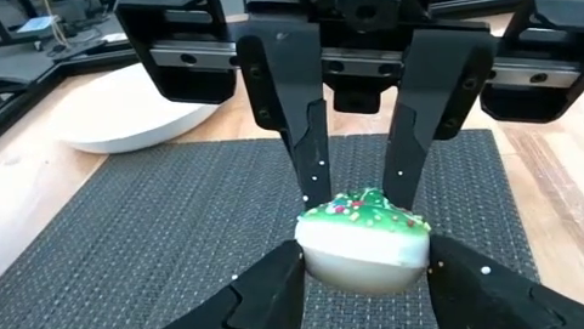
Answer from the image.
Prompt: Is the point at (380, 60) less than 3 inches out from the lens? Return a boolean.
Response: False

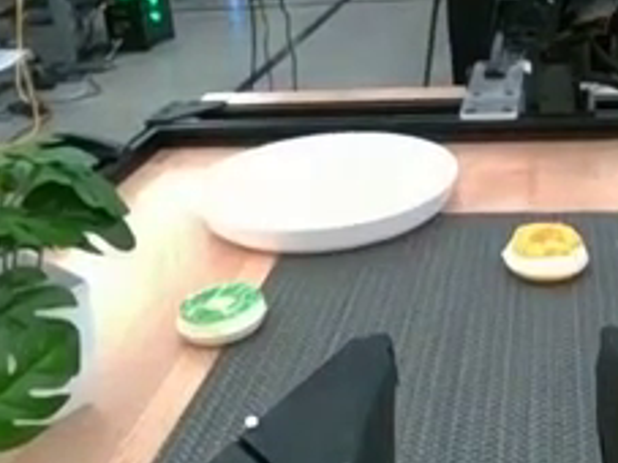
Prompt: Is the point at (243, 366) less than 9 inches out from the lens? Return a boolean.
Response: False

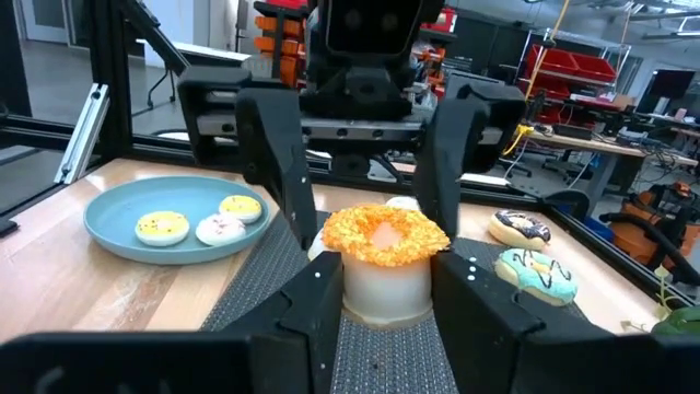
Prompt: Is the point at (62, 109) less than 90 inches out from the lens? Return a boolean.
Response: False

